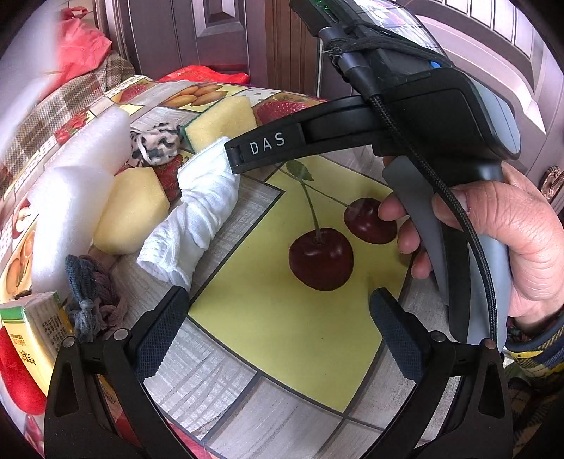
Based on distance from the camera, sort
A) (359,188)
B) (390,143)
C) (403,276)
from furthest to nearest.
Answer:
(359,188) → (403,276) → (390,143)

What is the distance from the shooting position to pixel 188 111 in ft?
0.76

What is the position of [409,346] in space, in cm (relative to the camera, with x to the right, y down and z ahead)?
(4.9, 4.4, 6.4)

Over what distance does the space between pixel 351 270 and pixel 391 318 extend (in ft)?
0.14

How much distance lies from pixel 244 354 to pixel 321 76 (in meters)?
0.46

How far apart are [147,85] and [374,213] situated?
530 millimetres

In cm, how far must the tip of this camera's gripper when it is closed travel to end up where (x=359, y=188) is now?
9.5

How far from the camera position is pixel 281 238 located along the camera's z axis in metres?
0.13

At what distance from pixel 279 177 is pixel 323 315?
0.10m

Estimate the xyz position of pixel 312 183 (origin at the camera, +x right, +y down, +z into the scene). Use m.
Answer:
(0.025, -0.036, 0.159)

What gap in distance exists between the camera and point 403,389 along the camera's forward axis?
78 mm

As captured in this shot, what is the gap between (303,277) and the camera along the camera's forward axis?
11.8 cm

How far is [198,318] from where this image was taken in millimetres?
104

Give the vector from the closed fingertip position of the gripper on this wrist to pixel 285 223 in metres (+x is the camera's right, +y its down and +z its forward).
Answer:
(0.004, -0.040, 0.008)

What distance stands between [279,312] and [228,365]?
0.127 ft

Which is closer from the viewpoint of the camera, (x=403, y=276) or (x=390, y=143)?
(x=390, y=143)

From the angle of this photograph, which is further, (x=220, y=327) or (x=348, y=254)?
(x=348, y=254)

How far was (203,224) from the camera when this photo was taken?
0.11 meters

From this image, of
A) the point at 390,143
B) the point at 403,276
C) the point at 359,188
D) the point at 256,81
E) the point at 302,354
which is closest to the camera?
the point at 390,143

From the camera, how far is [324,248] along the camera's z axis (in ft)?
0.42

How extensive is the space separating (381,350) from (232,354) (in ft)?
0.25

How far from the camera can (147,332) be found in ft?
0.22

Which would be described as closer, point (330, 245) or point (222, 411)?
point (222, 411)

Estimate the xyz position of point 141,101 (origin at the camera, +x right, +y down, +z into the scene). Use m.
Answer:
(-0.251, -0.236, 0.285)

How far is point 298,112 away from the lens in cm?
7.9

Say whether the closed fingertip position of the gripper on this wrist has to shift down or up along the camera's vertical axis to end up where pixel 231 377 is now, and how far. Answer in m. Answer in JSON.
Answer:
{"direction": "down", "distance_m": 0.037}

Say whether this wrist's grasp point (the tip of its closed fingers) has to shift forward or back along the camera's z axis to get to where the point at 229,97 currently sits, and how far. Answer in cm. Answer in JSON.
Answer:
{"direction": "forward", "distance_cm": 2.6}
